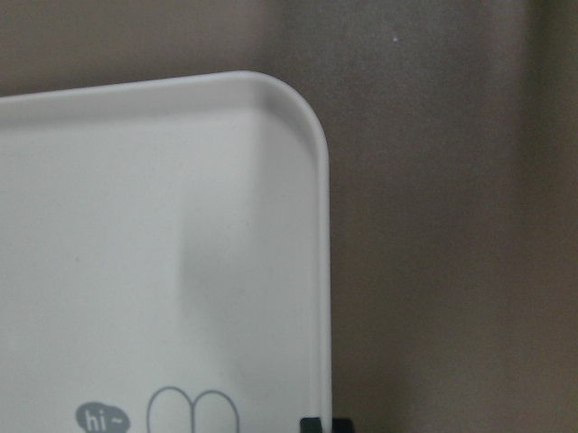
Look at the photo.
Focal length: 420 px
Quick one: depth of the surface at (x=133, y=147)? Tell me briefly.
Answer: The distance between the lens and the surface at (x=133, y=147) is 20.8 centimetres.
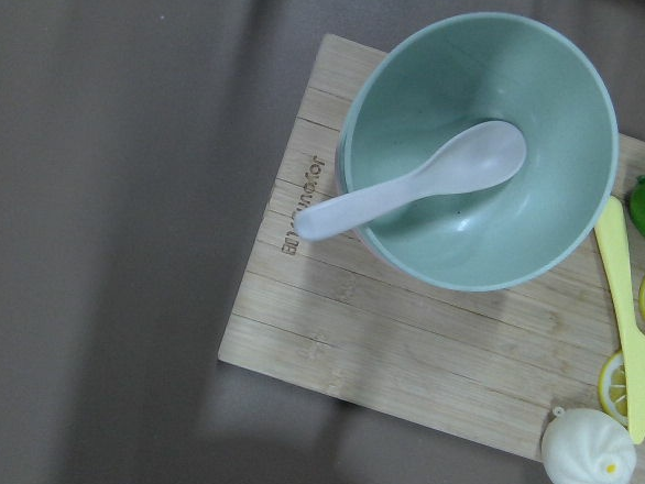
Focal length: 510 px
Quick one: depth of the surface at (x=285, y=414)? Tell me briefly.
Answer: The distance between the lens and the surface at (x=285, y=414) is 35.6 centimetres.
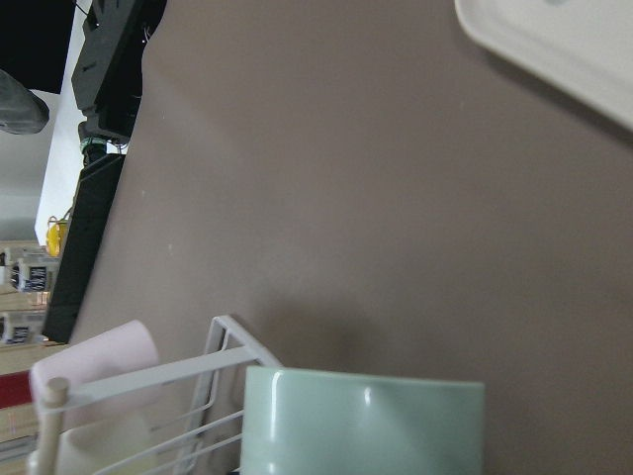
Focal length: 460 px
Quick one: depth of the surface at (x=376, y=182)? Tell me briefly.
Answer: The distance between the lens and the surface at (x=376, y=182) is 32.4 centimetres.
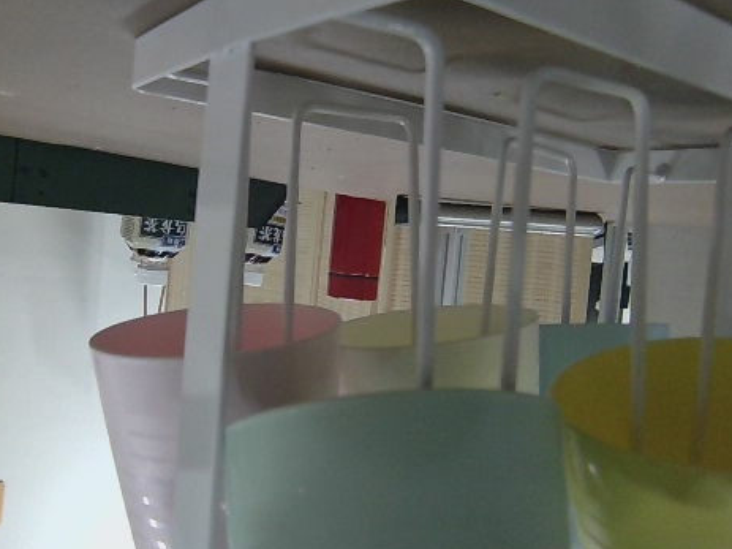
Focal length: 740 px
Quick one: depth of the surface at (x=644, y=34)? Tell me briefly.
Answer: The distance between the lens and the surface at (x=644, y=34) is 13.0 centimetres.
